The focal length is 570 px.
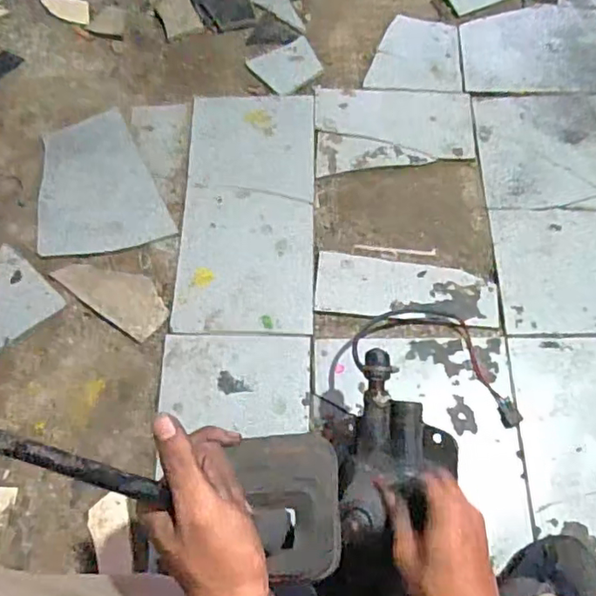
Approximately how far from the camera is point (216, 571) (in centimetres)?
30.7

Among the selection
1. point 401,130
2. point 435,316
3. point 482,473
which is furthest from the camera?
point 401,130

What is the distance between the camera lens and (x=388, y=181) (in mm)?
812

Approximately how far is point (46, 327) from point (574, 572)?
0.692 meters

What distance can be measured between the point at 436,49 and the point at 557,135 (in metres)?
0.228

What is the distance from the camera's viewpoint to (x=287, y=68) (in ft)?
2.879

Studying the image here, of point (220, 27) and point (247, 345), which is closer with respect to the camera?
point (247, 345)

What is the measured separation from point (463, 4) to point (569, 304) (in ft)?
1.682

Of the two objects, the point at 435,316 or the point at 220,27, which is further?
the point at 220,27

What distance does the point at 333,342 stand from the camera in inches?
29.09

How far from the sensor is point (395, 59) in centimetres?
87.5

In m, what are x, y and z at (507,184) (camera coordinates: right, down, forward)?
(0.297, -0.161, 0.806)

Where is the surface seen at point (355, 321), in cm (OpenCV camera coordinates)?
(7.6, 3.1, 74.8)

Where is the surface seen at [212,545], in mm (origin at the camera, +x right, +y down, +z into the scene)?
(-46, 132, 303)

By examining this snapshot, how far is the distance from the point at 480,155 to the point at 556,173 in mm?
108

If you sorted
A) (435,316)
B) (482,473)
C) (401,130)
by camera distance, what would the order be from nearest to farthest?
(482,473), (435,316), (401,130)

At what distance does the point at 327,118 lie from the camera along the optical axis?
84.5 cm

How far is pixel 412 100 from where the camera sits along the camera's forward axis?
860 millimetres

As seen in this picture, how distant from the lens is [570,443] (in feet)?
2.244

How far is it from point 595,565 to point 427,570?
0.314 m

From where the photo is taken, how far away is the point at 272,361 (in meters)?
0.730

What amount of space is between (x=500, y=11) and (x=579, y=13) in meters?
0.121

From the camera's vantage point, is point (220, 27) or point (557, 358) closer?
point (557, 358)
